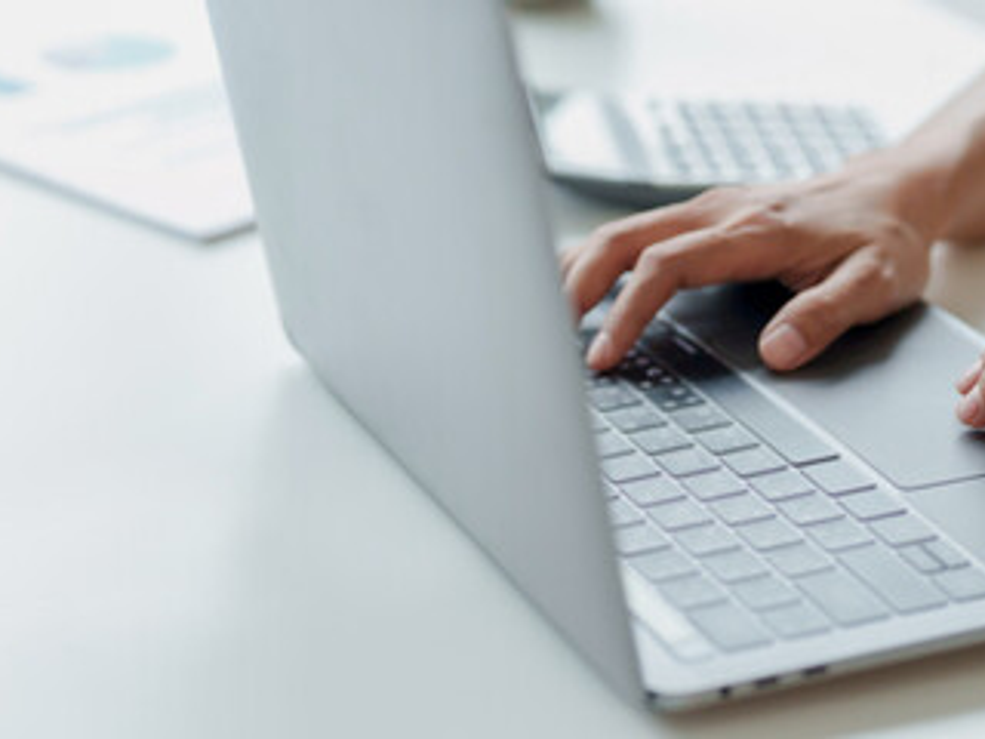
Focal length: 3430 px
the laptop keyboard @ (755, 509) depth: 1.53 meters
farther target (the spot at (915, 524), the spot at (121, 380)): the spot at (121, 380)
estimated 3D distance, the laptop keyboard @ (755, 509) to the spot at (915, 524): 0.07 meters
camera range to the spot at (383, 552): 1.57 meters
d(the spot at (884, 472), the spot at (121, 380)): 0.43 meters
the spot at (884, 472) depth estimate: 1.57 meters
